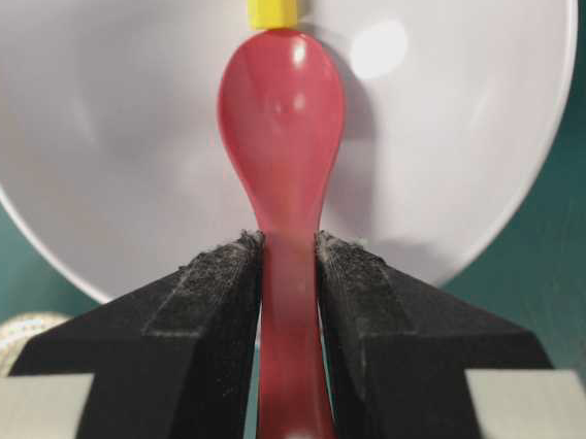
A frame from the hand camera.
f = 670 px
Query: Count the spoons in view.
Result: There is one spoon in view.
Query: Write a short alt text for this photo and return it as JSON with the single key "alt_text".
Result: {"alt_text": "A red spoon held between two black gripper fingers above a white dish, with a yellow block near the top edge."}
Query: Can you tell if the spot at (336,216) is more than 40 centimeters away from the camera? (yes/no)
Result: no
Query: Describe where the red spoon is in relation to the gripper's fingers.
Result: The red spoon is between the gripper's two black fingers.
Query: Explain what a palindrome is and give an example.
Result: A palindrome is a word or phrase that reads the same forwards and backwards, such as "level".
